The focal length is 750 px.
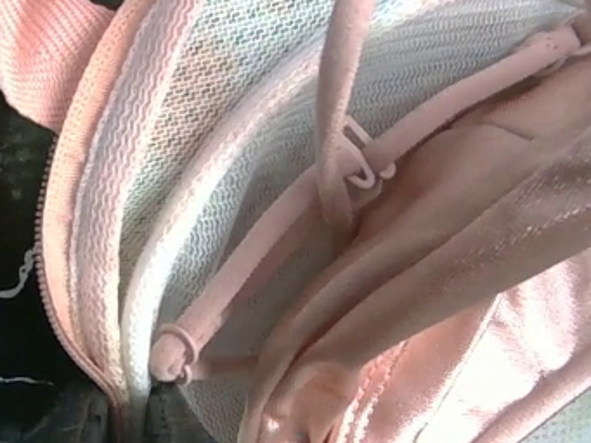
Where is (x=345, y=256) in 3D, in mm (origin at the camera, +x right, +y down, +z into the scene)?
(9, 7, 146)

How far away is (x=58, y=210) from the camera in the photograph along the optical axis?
113mm

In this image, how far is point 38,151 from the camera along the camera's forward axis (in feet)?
0.417

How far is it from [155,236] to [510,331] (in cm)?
9.3

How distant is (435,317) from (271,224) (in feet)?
0.113

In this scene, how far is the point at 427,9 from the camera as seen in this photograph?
151mm

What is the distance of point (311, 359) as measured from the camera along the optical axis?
14.1 cm

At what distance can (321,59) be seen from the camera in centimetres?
13.2

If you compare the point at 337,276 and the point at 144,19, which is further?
the point at 337,276

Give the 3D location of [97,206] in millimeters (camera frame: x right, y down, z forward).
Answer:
(-31, -2, 115)

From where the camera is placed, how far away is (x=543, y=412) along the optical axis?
19.6 cm

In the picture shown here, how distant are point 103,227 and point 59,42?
0.029m

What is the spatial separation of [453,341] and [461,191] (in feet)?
0.091

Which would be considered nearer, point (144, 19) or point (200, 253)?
point (144, 19)

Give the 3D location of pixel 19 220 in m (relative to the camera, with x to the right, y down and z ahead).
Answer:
(-0.049, 0.000, 0.129)

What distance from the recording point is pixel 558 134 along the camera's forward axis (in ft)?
0.494

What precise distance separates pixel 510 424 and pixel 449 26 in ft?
0.322

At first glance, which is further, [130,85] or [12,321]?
[12,321]

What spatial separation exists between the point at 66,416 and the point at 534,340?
0.119 metres

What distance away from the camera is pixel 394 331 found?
137 millimetres

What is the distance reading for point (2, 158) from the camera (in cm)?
12.3
